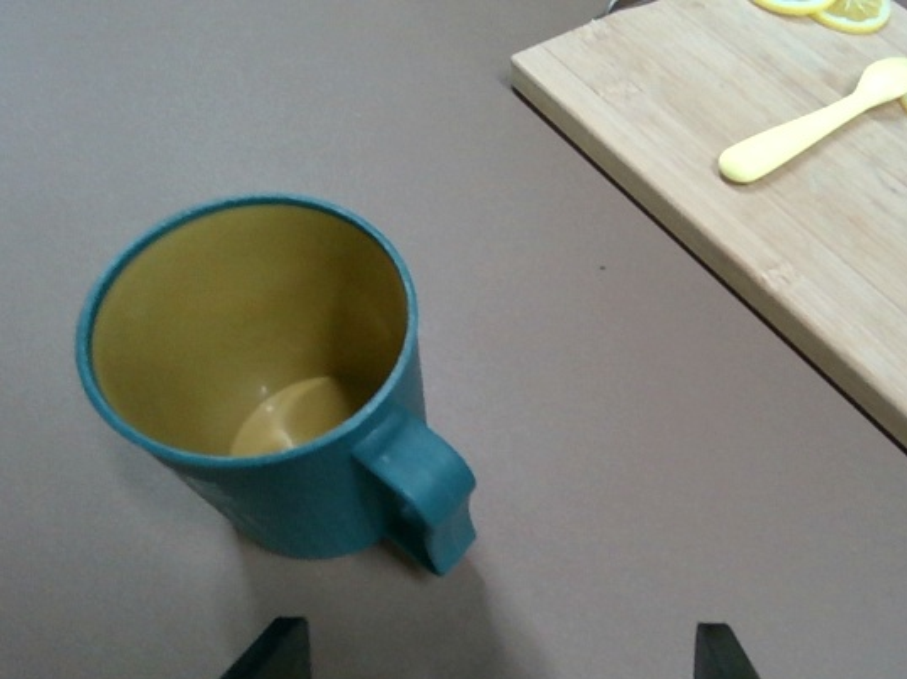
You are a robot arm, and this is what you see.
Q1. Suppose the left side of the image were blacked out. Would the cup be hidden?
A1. yes

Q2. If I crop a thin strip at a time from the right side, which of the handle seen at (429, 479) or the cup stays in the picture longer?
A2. the cup

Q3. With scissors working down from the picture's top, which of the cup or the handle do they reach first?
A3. the cup

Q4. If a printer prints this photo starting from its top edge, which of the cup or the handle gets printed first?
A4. the cup

